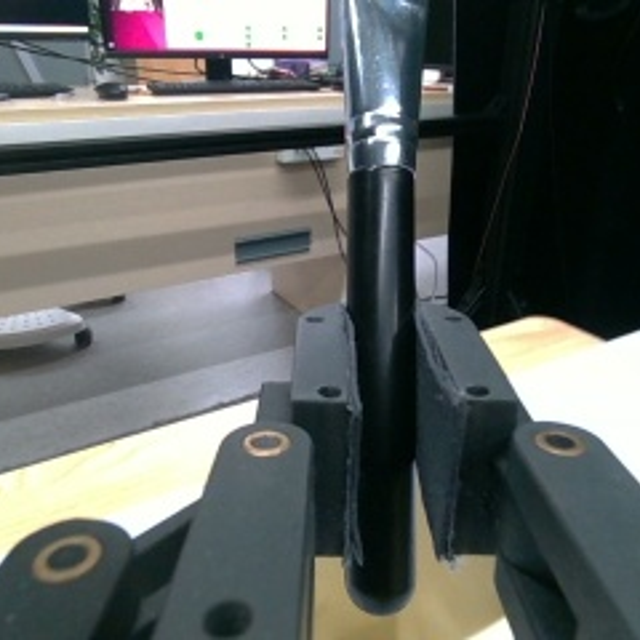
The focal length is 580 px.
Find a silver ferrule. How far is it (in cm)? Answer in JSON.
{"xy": [388, 129], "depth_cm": 10.7}
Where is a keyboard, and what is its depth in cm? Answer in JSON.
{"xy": [28, 89], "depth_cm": 129.8}
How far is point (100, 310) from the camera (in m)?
2.009
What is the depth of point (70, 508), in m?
0.337
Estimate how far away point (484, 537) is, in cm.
8.1
